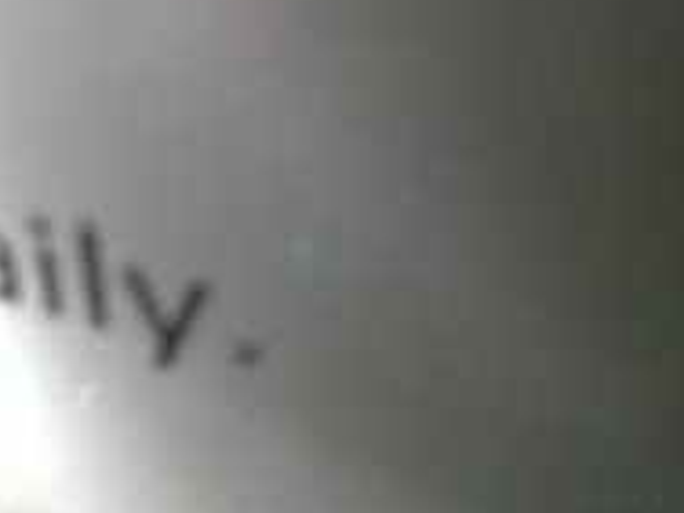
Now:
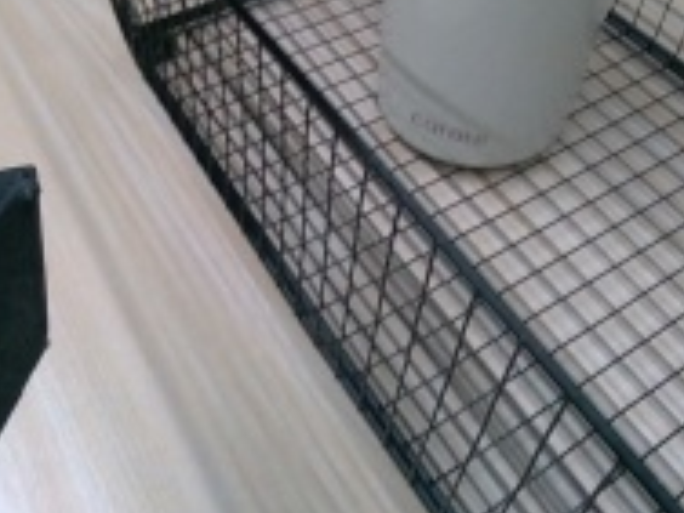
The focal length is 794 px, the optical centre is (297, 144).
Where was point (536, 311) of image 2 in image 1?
out of view
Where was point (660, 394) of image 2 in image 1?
out of view
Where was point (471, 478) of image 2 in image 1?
out of view
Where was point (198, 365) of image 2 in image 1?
out of view
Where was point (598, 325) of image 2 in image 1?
out of view
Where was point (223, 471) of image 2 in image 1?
out of view
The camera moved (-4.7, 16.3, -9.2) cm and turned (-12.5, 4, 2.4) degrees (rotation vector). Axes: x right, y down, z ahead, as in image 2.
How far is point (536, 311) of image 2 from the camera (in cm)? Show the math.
Match in image 1: out of view, so can't triangulate
Depth: about 26.6 cm
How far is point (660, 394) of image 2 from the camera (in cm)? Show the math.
Match in image 1: out of view, so can't triangulate
Depth: about 24.7 cm
